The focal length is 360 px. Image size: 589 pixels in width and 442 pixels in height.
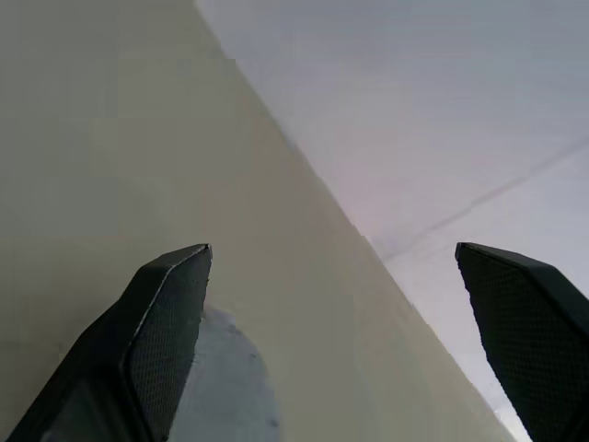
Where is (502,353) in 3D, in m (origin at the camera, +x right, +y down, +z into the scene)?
(0.046, 0.029, 0.079)

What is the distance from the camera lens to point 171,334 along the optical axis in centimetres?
7.2

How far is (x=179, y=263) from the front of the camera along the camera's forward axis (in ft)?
0.257

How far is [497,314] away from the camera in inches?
3.20

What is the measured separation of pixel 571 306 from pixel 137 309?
0.076 meters

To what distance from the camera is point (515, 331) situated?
0.074 meters

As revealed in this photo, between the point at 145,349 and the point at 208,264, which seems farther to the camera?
the point at 208,264

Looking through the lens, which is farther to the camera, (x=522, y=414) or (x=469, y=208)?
(x=469, y=208)

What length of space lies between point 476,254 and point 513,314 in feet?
0.064

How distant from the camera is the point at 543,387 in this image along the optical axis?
0.218 feet

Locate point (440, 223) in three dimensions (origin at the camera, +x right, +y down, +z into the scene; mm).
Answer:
(231, 1, 572)

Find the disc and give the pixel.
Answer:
(230,388)

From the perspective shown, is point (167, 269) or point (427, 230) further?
point (427, 230)

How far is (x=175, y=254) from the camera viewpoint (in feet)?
0.286

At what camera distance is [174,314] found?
0.074m

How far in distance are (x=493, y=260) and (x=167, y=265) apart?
7.2 centimetres

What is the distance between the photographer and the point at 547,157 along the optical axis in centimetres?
49.6

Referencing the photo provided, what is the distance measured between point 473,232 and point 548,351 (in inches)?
21.83
